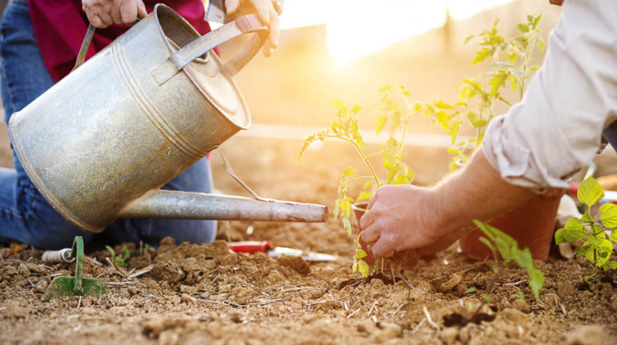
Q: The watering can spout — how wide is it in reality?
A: About 3.3 cm
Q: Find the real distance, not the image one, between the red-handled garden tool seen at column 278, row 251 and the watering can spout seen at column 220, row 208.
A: About 25.3 cm
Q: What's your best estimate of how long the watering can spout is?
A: About 28.1 cm
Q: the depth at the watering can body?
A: About 101.4 cm
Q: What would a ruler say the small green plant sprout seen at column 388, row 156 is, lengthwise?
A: About 26.1 cm
